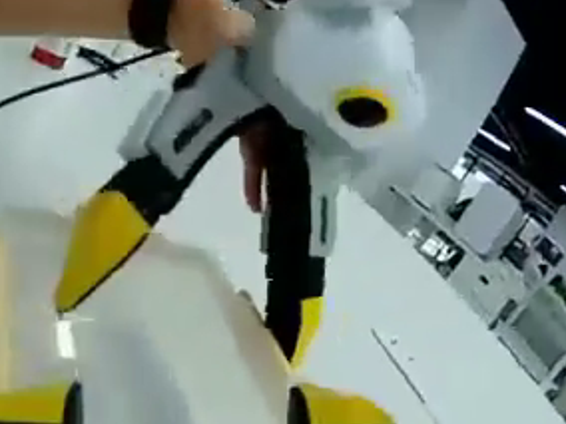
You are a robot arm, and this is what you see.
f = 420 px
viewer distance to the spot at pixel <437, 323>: 719 mm
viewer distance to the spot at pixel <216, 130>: 182 mm
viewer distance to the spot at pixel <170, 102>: 174 mm
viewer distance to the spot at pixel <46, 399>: 82 mm
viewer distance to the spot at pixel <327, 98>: 188 mm
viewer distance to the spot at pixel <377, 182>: 3160 mm
